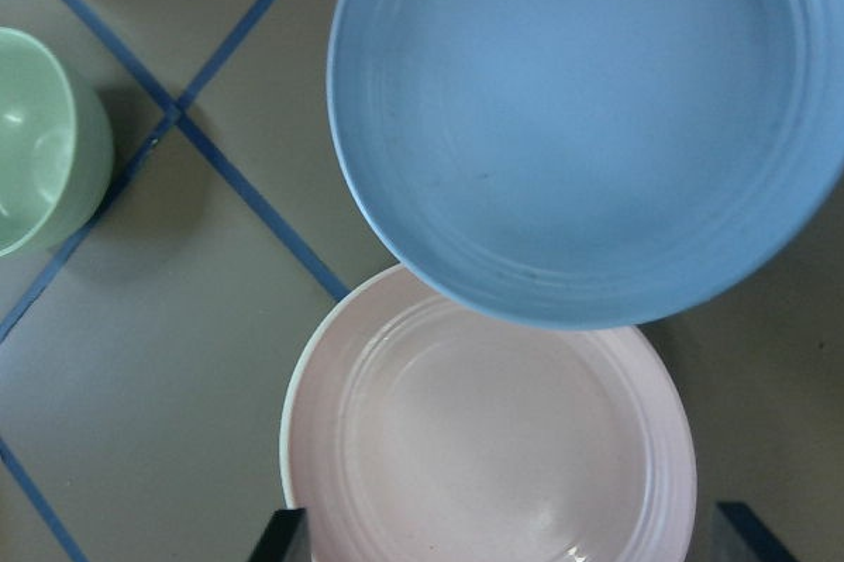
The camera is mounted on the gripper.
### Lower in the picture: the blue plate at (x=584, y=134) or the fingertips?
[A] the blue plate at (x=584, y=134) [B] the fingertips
B

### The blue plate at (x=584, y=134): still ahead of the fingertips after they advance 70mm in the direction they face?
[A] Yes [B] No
A

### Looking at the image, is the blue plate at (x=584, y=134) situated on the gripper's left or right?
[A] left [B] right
B

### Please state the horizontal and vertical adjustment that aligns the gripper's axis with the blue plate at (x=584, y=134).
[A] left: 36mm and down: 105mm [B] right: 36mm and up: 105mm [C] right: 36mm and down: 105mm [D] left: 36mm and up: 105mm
B

